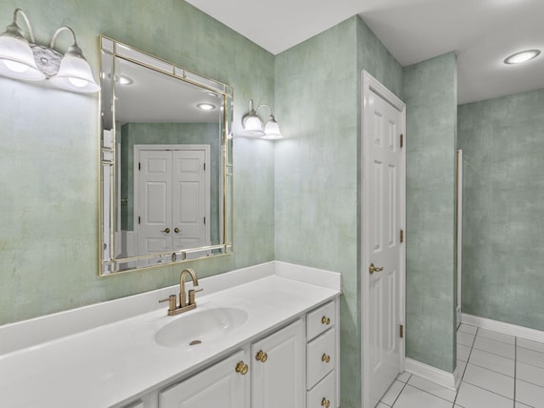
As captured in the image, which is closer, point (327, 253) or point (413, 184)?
point (327, 253)

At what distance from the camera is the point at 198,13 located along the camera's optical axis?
63.8 inches

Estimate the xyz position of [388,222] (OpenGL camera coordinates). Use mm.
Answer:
(876, -139, -2031)

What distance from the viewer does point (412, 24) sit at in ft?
5.58

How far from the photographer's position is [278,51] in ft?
6.70

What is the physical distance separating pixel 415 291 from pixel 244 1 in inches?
92.6

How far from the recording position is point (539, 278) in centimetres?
264

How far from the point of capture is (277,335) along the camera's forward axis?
49.9 inches

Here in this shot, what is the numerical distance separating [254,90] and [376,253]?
1.42 metres

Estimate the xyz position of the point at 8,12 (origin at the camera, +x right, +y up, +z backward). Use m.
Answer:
(-0.98, 0.71, -1.06)

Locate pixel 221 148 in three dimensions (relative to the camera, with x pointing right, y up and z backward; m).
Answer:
(-0.32, 0.36, -1.76)

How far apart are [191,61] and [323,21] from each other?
2.73ft

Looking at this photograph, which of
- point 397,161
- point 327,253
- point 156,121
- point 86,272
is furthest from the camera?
point 397,161

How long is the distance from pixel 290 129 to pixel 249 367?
4.91ft

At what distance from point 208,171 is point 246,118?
0.45 metres

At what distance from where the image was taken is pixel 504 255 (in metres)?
2.82

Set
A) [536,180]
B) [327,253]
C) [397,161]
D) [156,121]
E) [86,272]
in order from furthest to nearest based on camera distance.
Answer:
[536,180] > [397,161] > [327,253] > [156,121] > [86,272]

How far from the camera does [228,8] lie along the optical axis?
159 centimetres

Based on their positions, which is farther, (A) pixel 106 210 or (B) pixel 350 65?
(B) pixel 350 65

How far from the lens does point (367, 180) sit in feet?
5.65

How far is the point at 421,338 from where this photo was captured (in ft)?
7.06

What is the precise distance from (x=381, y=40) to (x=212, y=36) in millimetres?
1149

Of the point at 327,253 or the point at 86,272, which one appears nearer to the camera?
the point at 86,272
